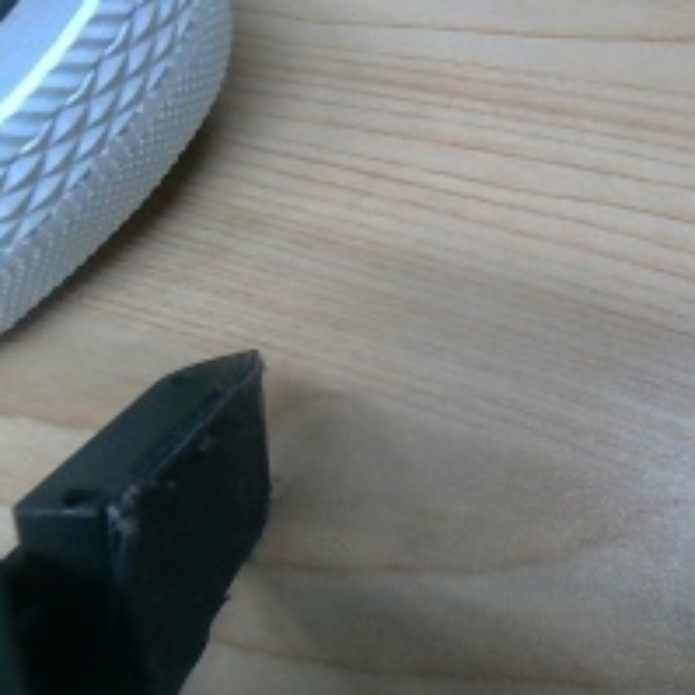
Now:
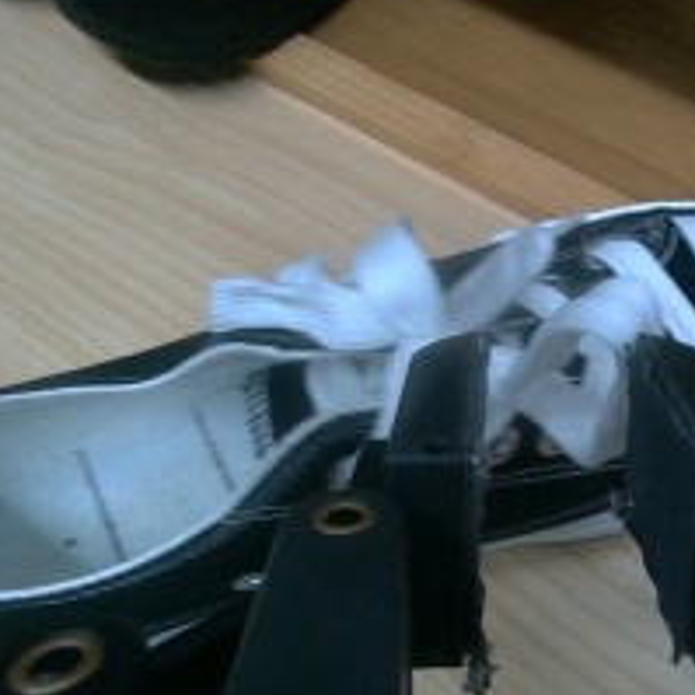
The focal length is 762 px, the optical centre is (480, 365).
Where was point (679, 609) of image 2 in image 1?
on the gripper
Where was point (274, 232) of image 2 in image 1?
out of view
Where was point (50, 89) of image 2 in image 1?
out of view
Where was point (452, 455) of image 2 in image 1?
on the gripper
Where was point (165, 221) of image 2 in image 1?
out of view
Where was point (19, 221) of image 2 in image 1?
out of view
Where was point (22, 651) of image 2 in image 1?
on the gripper
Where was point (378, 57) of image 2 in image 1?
out of view
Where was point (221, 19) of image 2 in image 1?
out of view
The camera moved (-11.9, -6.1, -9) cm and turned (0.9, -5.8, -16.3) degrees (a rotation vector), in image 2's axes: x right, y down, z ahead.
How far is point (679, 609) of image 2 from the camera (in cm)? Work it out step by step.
Match in image 1: it moves with the camera, so can't triangulate
Depth by eye ~ 8.3 cm
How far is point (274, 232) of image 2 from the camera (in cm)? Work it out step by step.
Match in image 1: out of view, so can't triangulate
Depth by eye ~ 25.3 cm
